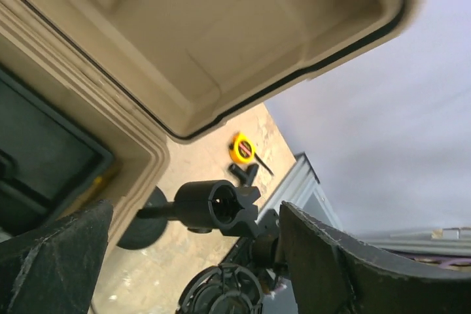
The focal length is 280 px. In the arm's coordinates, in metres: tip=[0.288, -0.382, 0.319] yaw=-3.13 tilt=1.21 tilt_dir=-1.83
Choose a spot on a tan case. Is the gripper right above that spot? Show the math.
Tan case: pixel (152, 68)
Where the gripper would land: (72, 226)
Offset right in the picture ≈ 0.018 m
Offset up in the picture ≈ 0.151 m
Picture right, in the arm's axes = (cos(yaw), sin(yaw)) = (cos(-3.13), sin(-3.13)) = (-1.000, -0.012)
Picture up, in the arm's axes = (-sin(yaw), cos(yaw)) = (0.012, -1.000)
Move = offset right × picture right + offset up × picture up = 0.018 × (-1.000, -0.012) + 0.151 × (0.012, -1.000) = (-0.016, -0.151) m
New position = tip + move = (0.288, -0.382) + (-0.016, -0.151) = (0.272, -0.533) m
Distance to move = √((-0.016)² + (-0.151)²) = 0.152 m
Lined up (within 0.02 m)? 0.152 ≥ 0.02, so no
